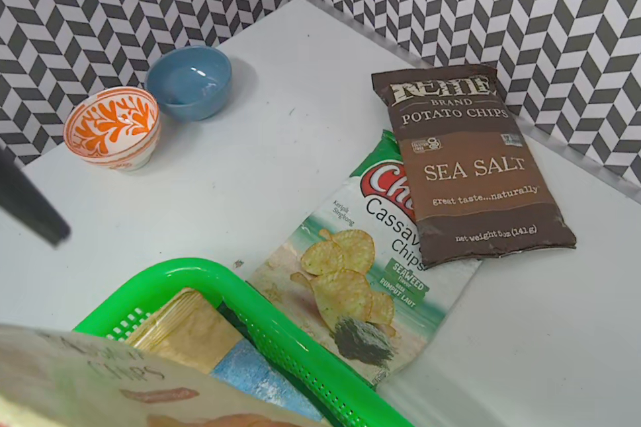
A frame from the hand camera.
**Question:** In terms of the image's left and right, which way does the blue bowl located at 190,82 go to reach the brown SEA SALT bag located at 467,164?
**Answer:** right

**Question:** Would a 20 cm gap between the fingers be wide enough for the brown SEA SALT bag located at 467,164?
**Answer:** yes

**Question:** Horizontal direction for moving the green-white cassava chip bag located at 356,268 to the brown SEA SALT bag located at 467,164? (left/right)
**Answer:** right

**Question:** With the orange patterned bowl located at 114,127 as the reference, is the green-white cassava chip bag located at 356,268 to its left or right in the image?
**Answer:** right

